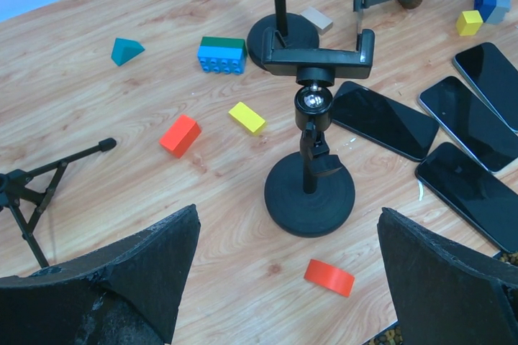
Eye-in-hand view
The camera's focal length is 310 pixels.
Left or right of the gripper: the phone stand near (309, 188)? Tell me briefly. Right.
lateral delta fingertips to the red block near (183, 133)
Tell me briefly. Roughly 5.5 inches left.
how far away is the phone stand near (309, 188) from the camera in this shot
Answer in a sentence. The camera is 14.2 inches from the phone stand near (309, 188).
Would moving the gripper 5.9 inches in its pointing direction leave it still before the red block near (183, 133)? Yes
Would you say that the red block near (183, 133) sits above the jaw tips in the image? Yes.
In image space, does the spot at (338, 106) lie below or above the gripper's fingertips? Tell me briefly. The spot at (338, 106) appears above the gripper's fingertips in the photo.
